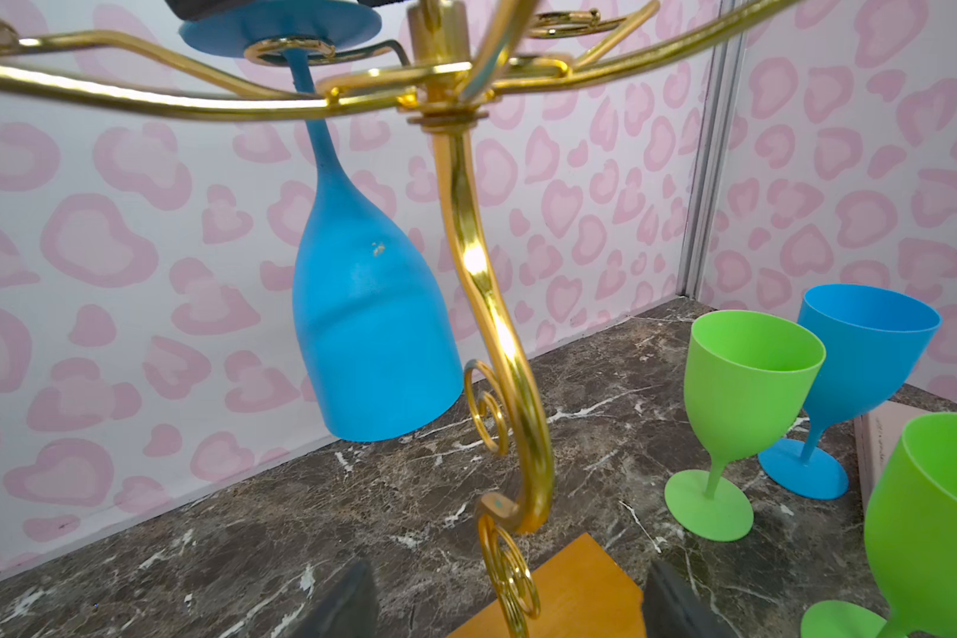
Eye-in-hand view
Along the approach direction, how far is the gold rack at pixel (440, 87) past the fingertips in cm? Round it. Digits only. 3
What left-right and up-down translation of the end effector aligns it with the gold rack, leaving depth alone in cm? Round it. left: 1; up: 10
